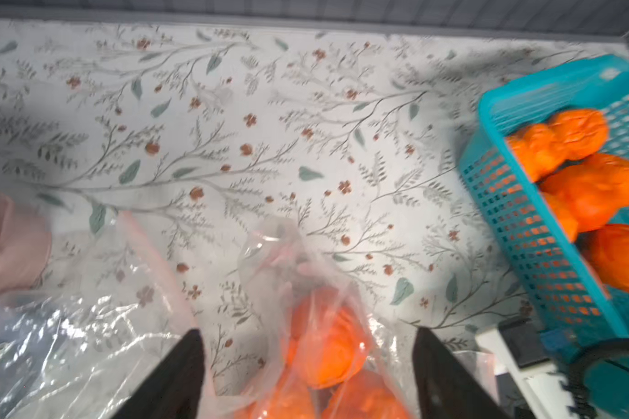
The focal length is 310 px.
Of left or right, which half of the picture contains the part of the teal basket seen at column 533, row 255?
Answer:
right
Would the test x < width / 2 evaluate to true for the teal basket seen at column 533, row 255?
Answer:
no
